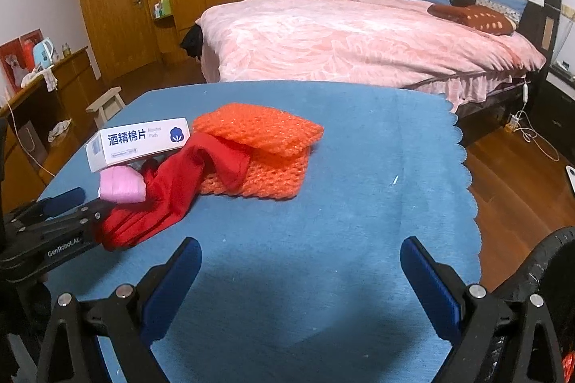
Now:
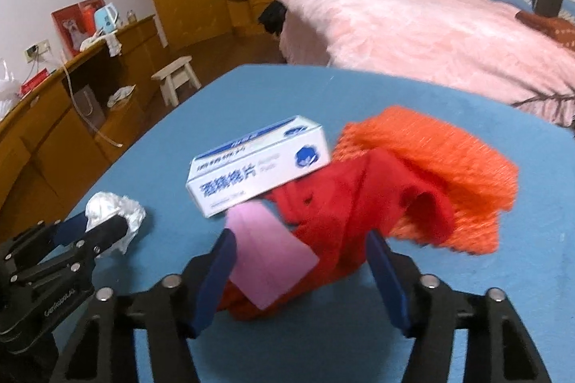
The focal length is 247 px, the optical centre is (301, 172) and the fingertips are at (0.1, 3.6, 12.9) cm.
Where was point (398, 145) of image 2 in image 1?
[212, 127]
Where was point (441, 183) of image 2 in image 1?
[243, 148]
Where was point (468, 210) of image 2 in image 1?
[267, 165]
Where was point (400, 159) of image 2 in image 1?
[215, 136]
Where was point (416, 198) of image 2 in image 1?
[208, 159]
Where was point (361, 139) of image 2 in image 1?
[196, 128]
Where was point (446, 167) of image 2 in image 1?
[238, 135]
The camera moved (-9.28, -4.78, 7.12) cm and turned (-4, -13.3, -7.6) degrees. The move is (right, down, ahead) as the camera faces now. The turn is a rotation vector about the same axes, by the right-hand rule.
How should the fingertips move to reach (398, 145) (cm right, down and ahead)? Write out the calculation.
In image 1: (212, 127)
Lens distortion: too large to triangulate
Estimated depth ≈ 16.2 cm
Right of the camera ≈ 6.7 cm
Down from the camera ≈ -1.9 cm
From the fingertips = (right, down, depth) - fingertips = (6.7, -1.9, 16.2) - (0.1, 3.6, 12.9) = (6.6, -5.5, 3.3) cm
Would the fingertips close on that exact spot? no
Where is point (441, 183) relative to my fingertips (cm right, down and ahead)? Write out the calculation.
In image 1: (243, 148)
Lens distortion: too large to triangulate
Estimated depth ≈ 14.2 cm
Right of the camera ≈ 9.1 cm
Down from the camera ≈ 0.7 cm
From the fingertips = (right, down, depth) - fingertips = (9.1, 0.7, 14.2) - (0.1, 3.6, 12.9) = (9.0, -2.9, 1.3) cm
Would the fingertips close on that exact spot? no
